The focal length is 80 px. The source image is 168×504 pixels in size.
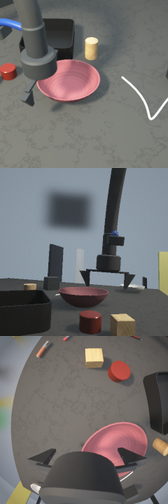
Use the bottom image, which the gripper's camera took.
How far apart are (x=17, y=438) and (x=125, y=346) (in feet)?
1.382

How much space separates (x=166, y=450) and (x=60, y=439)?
0.302 metres

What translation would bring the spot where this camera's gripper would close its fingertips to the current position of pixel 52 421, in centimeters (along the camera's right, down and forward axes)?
(-7.7, -4.9, 5.3)

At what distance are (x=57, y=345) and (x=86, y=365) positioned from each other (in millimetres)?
111

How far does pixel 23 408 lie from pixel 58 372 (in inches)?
5.23

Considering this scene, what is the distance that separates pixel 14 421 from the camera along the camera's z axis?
188 mm

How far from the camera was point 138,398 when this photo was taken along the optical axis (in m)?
0.162

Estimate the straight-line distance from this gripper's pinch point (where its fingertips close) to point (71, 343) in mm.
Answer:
244

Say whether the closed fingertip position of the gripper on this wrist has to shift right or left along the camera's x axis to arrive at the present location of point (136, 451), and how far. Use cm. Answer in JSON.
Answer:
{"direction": "right", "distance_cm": 13.3}

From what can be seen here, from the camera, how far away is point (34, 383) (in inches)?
6.40

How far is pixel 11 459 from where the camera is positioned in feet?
4.051

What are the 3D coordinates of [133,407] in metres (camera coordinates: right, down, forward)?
(0.119, -0.030, 0.168)

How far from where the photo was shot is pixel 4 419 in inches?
39.38

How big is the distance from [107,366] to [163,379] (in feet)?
0.610

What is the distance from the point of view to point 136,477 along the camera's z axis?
0.752 ft

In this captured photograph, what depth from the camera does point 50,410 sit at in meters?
0.177

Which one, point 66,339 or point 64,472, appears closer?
point 64,472

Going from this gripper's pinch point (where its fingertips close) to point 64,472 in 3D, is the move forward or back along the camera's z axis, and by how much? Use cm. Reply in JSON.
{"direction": "back", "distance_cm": 8.5}

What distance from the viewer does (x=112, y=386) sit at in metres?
0.159

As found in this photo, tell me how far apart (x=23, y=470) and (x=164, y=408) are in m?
0.582

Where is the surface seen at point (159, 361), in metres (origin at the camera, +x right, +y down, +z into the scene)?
(0.239, -0.192, 0.125)

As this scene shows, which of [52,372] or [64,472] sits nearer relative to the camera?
[64,472]

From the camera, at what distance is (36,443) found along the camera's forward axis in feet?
0.657

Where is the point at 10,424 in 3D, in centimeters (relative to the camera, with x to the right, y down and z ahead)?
(-130.1, 7.2, 101.2)

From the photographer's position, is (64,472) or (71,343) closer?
(64,472)
